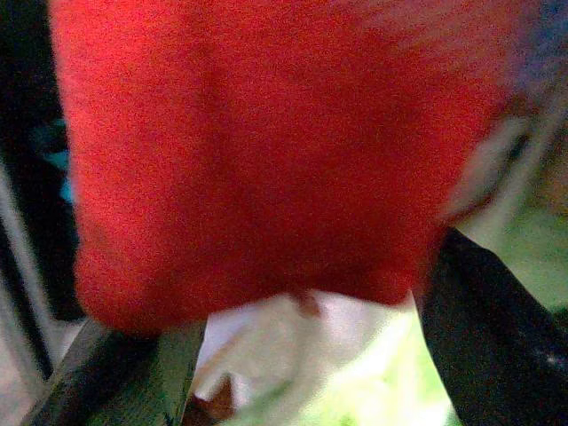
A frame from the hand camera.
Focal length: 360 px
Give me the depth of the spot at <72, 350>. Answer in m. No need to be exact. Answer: 0.06 metres
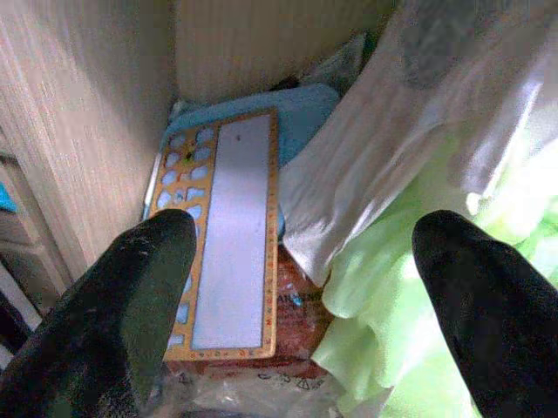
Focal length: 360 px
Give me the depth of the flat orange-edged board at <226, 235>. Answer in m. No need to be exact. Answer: 0.47 metres
